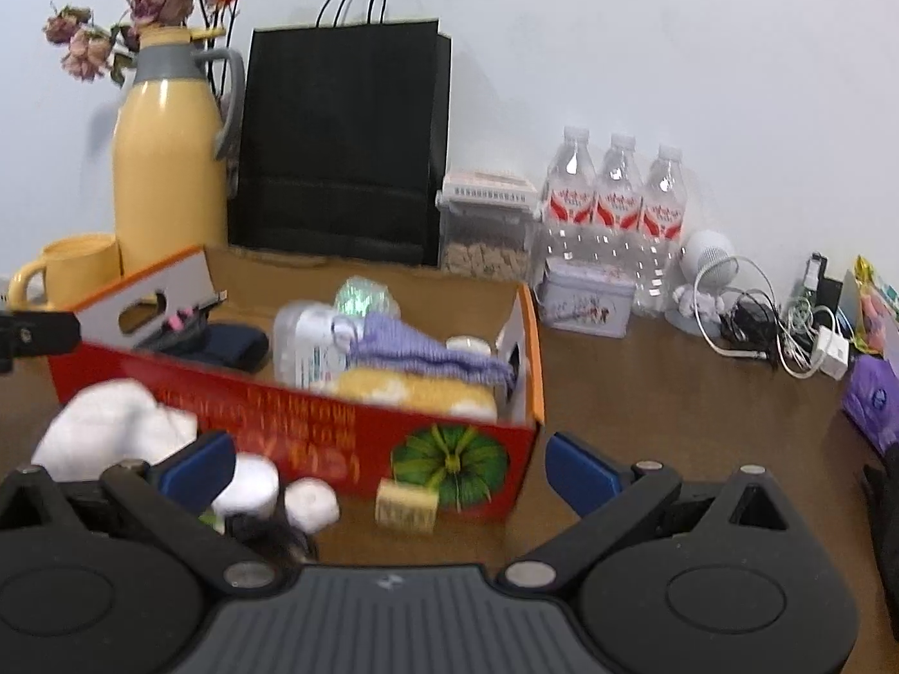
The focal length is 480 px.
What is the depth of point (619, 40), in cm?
49.2
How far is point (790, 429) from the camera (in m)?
0.322
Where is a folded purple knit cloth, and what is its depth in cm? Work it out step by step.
Location: (424, 350)
Opposite edges: (358, 339), (506, 362)
Span in pixels = sqrt((506 - 358)**2 + (362 - 339)**2) = 150 px
Actual span ~ 8.9 cm
Distance = focal length * actual span / span in pixels = 480 * 8.9 / 150 = 28.5 cm
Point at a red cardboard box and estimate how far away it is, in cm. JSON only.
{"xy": [327, 424], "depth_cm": 23.6}
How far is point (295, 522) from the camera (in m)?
0.224
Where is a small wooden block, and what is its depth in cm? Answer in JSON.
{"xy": [408, 507], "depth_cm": 23.2}
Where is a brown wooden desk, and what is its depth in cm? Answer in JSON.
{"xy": [681, 391], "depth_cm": 39.0}
